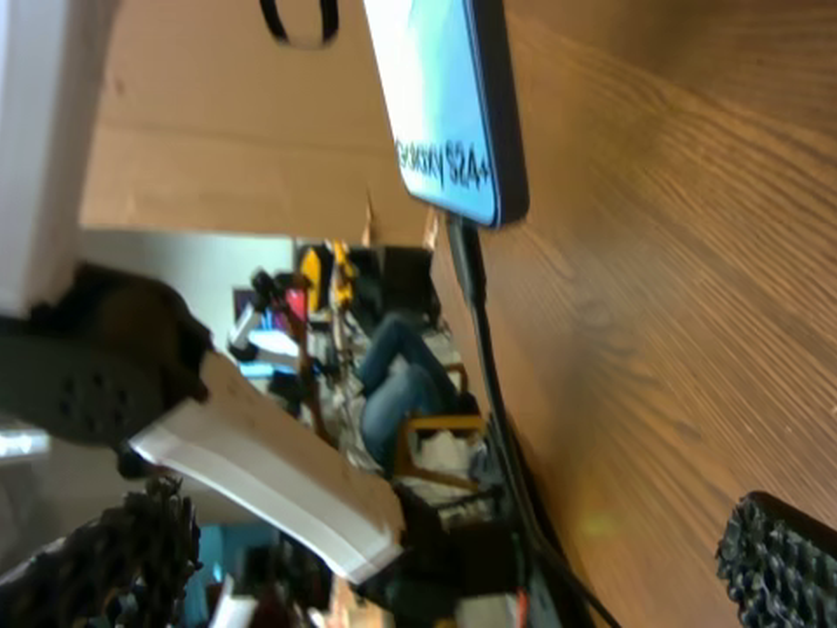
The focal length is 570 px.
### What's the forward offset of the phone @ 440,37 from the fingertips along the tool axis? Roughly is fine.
0.06 meters more.

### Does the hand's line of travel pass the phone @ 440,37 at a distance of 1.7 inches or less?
No.

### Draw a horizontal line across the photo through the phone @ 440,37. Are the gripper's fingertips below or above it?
The gripper's fingertips appear below the phone @ 440,37 in the photo.

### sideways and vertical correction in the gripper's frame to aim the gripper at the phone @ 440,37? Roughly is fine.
Go 0.01 meters to the left and 0.07 meters up.

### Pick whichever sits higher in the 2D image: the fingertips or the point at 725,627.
In the 2D image, the fingertips appear higher than the point at 725,627.

